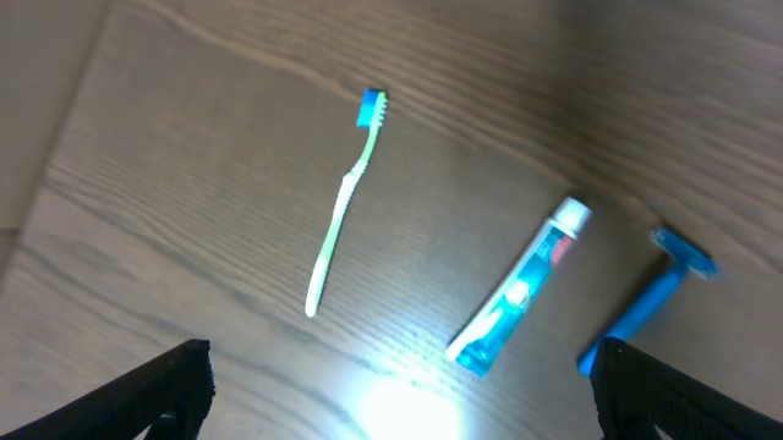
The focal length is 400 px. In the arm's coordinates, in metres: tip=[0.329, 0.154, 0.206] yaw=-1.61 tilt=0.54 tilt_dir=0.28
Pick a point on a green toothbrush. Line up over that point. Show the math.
Green toothbrush: at (373, 103)
Where the gripper would land: (443, 279)
Gap right in the image: about -0.054 m
Gap up in the image: about 0.138 m
Image right, in the arm's axes = (cos(yaw), sin(yaw)) = (cos(-1.61), sin(-1.61)) = (-0.039, -0.999)
Image up, in the arm's axes = (-sin(yaw), cos(yaw)) = (0.999, -0.039)
Move = gap right * image right + gap up * image up = -0.054 * (-0.039, -0.999) + 0.138 * (0.999, -0.039) = (0.140, 0.049) m
New position = tip + move = (0.329, 0.154) + (0.140, 0.049) = (0.469, 0.203) m
Distance to move = sqrt(0.140^2 + 0.049^2) = 0.148 m
Lined up before moving (within 0.02 m)? 0.148 >= 0.02, so no
